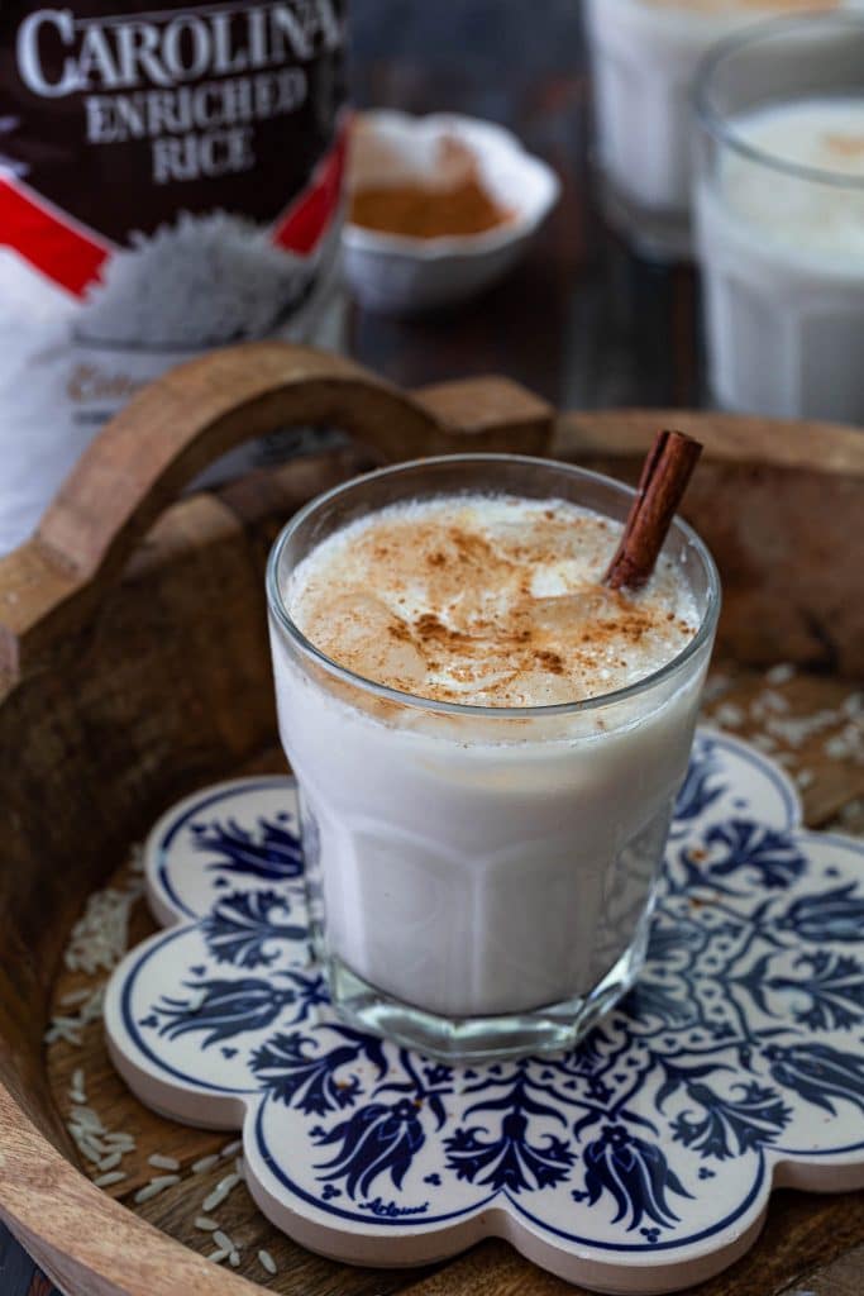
(1) For my depth test, please say which of the white ceramic bowl near (x=450, y=256) and the glass rim near (x=468, y=706) is the farther object. Answer in a sentence.
Solution: The white ceramic bowl is more distant.
(2) please estimate depth for the glass of horchata near (x=485, y=746)
Roughly is fine. Tell me briefly.
Solution: Maybe 0.45 meters.
(3) Quick one: depth of the faceted glass base near (x=482, y=1030)? Roughly is fine. Answer in a sentence.
Solution: Its depth is about 0.50 meters.
